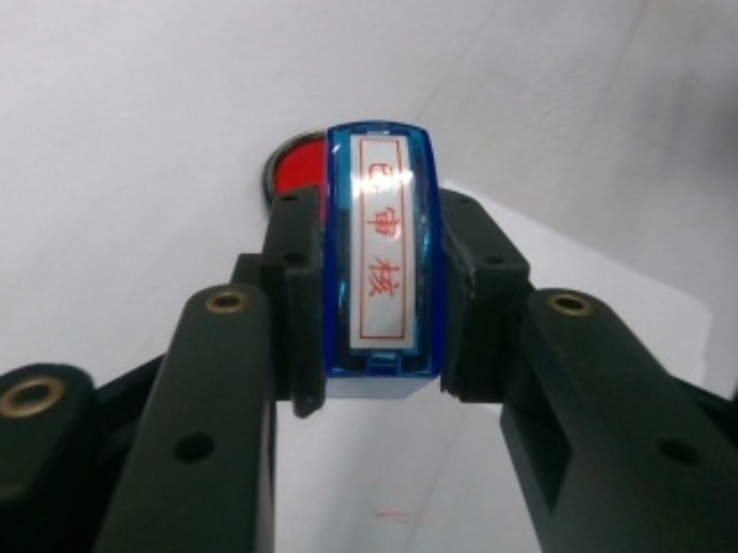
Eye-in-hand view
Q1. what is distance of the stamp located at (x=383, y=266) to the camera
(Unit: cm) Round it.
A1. Maybe 10 cm.

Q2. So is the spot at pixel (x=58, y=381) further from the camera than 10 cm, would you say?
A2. Nope

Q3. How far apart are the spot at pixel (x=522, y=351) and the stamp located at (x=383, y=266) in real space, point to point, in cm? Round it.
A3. About 3 cm.

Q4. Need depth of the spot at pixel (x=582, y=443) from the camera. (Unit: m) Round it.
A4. 0.06 m from the camera.

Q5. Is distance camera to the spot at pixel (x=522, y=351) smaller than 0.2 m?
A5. Yep

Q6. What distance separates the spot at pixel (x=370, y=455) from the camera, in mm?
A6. Depth: 202 mm.

